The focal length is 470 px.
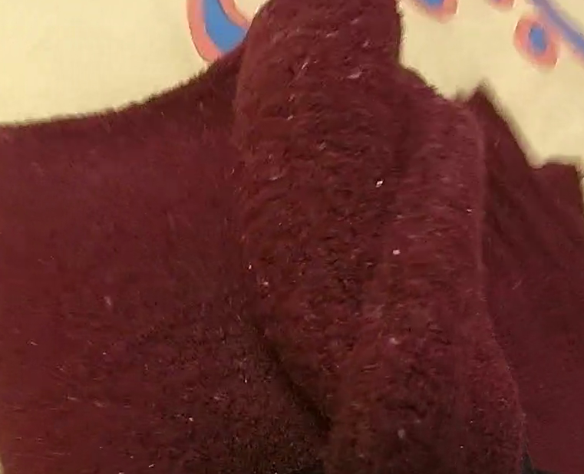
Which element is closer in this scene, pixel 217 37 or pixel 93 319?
pixel 93 319

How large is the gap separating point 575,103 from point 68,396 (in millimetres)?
287

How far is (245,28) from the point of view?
231 millimetres

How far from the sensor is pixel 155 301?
6.02 inches

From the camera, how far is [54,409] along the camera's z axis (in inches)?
5.36

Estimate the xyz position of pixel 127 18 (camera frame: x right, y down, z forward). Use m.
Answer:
(-0.098, -0.122, 0.233)

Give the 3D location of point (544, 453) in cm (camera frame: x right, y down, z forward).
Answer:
(9.5, 8.4, 14.9)

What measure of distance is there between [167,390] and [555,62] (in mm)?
272

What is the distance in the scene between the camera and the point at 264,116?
13.9 cm

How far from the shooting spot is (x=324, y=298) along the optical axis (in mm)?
118

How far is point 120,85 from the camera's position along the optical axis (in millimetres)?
214

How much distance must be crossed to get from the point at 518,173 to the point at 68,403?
212 millimetres

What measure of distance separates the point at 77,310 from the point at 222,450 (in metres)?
0.070

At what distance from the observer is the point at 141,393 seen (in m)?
0.137

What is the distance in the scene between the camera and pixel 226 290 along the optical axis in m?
0.152

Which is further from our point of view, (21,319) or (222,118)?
(222,118)

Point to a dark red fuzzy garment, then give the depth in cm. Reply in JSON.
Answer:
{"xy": [113, 284], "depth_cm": 15.6}
